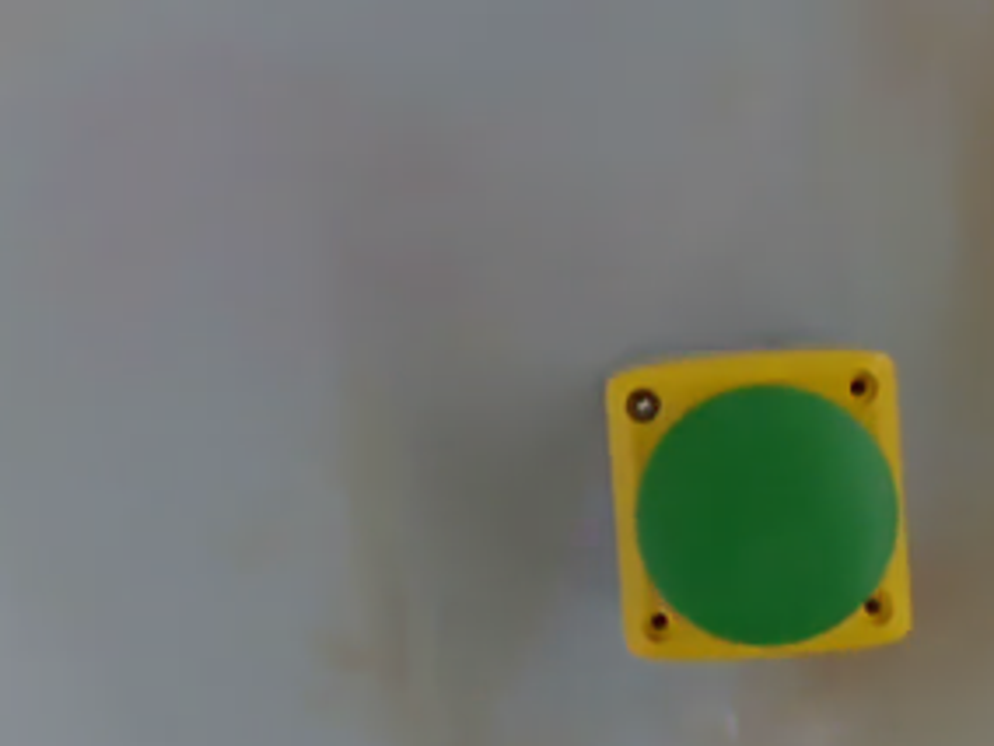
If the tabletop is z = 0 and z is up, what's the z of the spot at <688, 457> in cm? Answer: 8 cm
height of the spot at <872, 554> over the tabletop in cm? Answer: 8 cm
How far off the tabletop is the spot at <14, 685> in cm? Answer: 0 cm
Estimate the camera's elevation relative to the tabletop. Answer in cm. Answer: 43 cm
